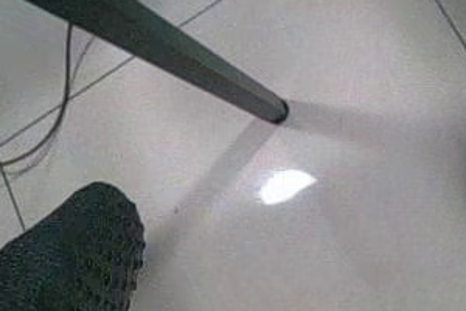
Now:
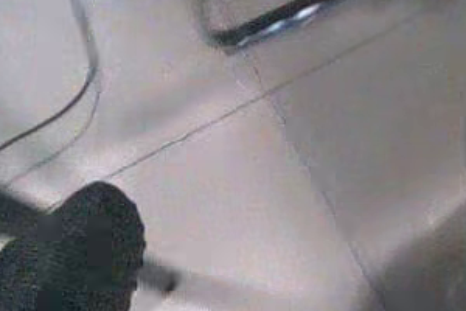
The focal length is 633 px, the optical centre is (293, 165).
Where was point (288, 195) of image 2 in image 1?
[402, 10]
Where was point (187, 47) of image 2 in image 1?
out of view
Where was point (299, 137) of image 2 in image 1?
out of view
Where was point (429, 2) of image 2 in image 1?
out of view
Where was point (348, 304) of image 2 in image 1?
out of view
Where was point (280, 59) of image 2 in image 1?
out of view
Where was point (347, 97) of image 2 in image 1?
out of view
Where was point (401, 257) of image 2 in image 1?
out of view
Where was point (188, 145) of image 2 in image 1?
out of view
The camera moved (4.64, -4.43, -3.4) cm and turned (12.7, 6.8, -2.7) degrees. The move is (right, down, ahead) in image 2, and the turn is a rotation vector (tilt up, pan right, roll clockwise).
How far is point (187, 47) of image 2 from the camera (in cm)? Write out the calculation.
Match in image 1: out of view, so can't triangulate
Estimated depth ≈ 86.2 cm
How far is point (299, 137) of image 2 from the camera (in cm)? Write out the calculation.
Match in image 1: out of view, so can't triangulate
Estimated depth ≈ 79.1 cm
